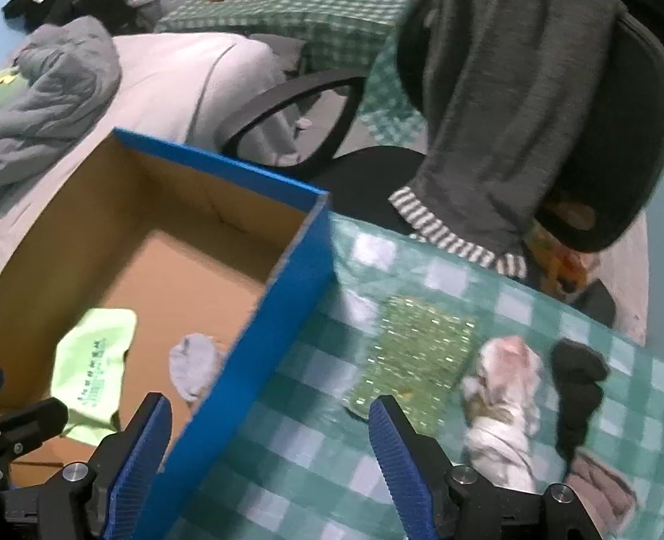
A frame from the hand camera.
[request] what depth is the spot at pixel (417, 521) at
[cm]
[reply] 7.2 centimetres
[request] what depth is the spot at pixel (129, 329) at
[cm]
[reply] 30.2 centimetres
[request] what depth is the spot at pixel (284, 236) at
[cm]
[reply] 29.2 centimetres
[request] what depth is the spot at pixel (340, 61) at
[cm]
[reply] 132.8 centimetres
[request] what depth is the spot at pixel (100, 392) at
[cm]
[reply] 27.2 centimetres
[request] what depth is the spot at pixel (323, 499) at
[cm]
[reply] 23.7 centimetres
